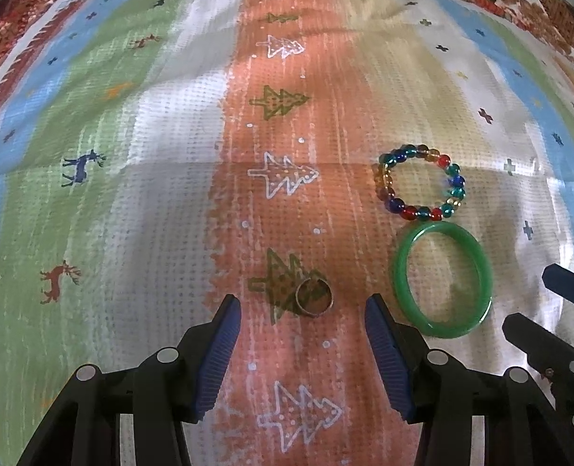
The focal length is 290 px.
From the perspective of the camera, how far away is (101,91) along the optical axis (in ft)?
0.63

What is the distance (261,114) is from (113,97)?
0.422 feet

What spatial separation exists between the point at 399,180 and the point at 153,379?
0.572ft

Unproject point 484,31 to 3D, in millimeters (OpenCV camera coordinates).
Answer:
(321, -335, 308)

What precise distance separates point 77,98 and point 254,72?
162 millimetres

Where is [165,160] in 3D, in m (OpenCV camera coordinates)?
(-0.078, -0.046, 0.170)

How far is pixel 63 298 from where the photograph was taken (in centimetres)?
13.0

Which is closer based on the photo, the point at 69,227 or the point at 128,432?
the point at 128,432

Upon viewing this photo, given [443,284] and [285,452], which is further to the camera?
[443,284]

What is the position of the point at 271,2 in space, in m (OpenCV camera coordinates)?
(-0.022, -0.262, 0.254)

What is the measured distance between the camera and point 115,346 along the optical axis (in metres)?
0.12

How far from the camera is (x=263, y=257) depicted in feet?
0.50

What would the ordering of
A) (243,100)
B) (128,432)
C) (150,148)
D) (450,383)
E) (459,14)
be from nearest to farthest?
(450,383) → (128,432) → (150,148) → (243,100) → (459,14)

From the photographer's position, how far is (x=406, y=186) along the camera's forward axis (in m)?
0.18

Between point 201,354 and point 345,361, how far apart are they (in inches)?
3.27

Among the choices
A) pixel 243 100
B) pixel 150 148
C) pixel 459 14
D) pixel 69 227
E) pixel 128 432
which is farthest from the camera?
pixel 459 14

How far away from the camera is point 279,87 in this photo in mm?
201

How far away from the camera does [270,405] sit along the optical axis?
0.12m

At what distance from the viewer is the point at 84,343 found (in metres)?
0.12

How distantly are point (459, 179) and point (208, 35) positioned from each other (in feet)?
0.84

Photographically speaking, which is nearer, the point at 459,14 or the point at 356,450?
the point at 356,450

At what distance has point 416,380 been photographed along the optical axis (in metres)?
0.07

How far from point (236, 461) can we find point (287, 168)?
0.550 feet
